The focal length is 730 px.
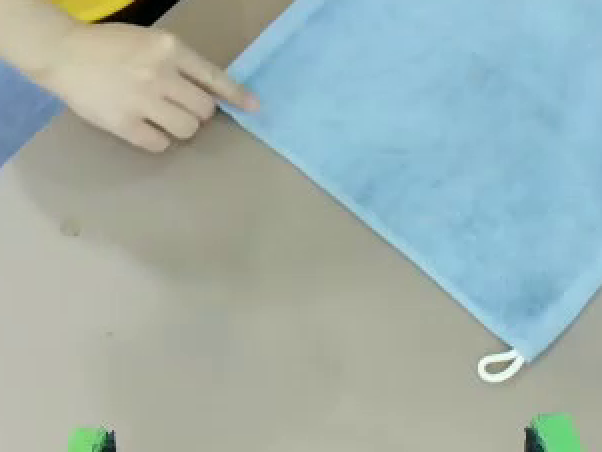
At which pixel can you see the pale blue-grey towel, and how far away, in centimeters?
[485,97], 57.3 centimeters

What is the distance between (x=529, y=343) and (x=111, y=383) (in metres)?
0.314

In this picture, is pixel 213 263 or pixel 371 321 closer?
pixel 371 321

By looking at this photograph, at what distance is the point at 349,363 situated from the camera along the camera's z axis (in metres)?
0.515

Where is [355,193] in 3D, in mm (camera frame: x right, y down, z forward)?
(42, -26, 561)

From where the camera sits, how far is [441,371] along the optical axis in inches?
19.76

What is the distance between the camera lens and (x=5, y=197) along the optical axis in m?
0.613

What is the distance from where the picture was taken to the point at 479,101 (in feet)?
1.877

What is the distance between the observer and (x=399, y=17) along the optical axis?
0.614 metres

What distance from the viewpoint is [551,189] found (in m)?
0.536

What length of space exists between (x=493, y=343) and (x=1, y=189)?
1.444 feet

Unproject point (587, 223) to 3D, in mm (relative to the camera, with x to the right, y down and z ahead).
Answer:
(217, -3, 522)

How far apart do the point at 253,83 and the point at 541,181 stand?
9.97 inches

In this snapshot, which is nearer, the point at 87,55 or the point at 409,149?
the point at 87,55

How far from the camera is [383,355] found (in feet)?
1.681

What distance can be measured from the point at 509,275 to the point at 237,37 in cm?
31.6

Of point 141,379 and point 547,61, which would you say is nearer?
point 141,379

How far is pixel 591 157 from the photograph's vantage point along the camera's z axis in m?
0.540
